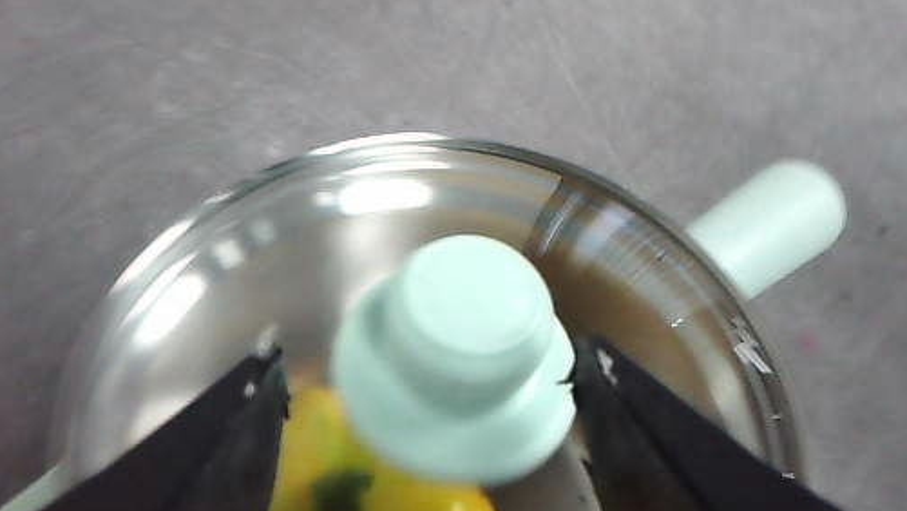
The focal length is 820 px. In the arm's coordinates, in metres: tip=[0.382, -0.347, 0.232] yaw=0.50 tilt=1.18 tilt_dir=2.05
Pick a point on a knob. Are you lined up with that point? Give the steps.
Knob: at (457, 361)
Spot straight below the gripper: (428, 499)
Error right in the image ≈ 0.004 m
Error up in the image ≈ 0.012 m
Image right, in the arm's axes = (cos(yaw), sin(yaw)) = (cos(0.50), sin(0.50)) = (0.878, 0.479)
Image up, in the arm's axes = (-sin(yaw), cos(yaw)) = (-0.479, 0.878)
Move = error right * image right + error up * image up = 0.004 * (0.878, 0.479) + 0.012 * (-0.479, 0.878) = (-0.002, 0.012) m
Target = tip + move = (0.382, -0.347) + (-0.002, 0.012) = (0.380, -0.335) m
Distance to move = sqrt((-0.002)^2 + 0.012^2) = 0.012 m
Lined up (within 0.02 m)? 0.012 < 0.02, so yes
